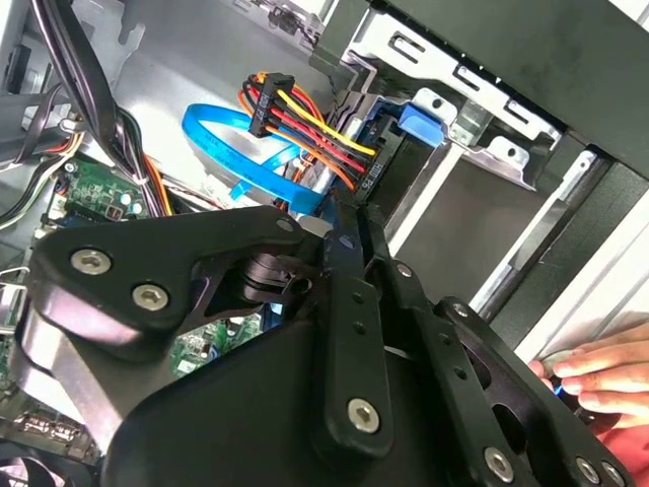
What's the front-to-back distance from pixel column 506, row 80 to pixel column 100, row 209, relative to the camera? 0.166 m
Estimate the camera's range to pixel column 480, row 292. 0.166 m
Need depth of pixel column 455, row 410 from the camera. 0.072 m
How far does pixel column 161, row 390 lie from the point of view of this shot? 0.061 m
Looking at this photo, what's the depth of pixel column 191, row 96? 0.288 m
What depth does the camera see pixel column 97, row 221 at? 0.293 m
